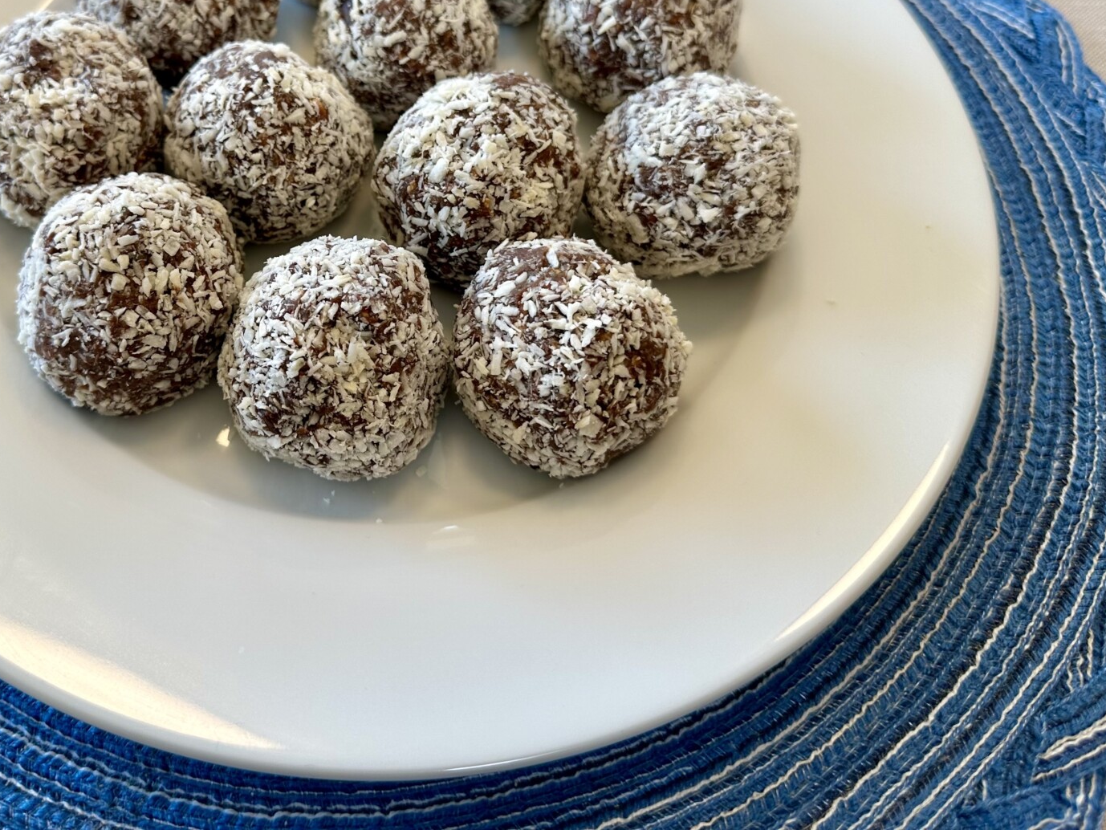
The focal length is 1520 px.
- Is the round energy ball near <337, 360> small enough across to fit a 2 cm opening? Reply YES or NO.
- NO
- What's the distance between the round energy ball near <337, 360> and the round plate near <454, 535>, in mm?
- Around 42 mm
